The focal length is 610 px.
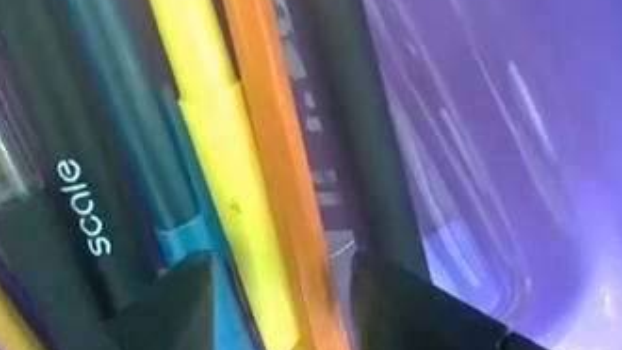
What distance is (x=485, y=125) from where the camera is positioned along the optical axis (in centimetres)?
13.4

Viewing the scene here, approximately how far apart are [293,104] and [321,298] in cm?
3.7

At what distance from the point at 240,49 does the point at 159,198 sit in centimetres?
2.9

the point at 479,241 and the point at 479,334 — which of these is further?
the point at 479,241

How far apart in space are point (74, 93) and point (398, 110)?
0.210 feet

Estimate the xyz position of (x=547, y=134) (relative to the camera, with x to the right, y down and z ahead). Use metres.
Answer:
(0.049, -0.009, 0.139)

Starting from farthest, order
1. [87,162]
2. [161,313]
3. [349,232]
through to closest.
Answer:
[349,232]
[87,162]
[161,313]

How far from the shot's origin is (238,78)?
10.5 centimetres

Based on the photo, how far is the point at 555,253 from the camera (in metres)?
0.147

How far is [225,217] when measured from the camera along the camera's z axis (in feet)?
0.361

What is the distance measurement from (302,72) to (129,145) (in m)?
0.034

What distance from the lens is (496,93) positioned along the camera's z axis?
0.133 meters

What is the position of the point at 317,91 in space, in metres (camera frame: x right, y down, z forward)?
(0.001, -0.015, 0.114)

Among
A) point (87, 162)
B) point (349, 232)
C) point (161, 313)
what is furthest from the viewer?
point (349, 232)

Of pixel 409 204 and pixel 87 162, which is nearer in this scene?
pixel 87 162

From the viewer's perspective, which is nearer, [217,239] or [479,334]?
[479,334]

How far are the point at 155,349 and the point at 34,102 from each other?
0.050 m

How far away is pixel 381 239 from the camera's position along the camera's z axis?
12.3 cm

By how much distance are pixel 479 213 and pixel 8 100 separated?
0.098 metres

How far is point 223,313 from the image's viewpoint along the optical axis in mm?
116

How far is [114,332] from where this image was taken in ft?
0.231

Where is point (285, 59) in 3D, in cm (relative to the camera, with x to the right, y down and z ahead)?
(-0.5, -2.1, 11.1)

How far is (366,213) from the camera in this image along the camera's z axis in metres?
0.122
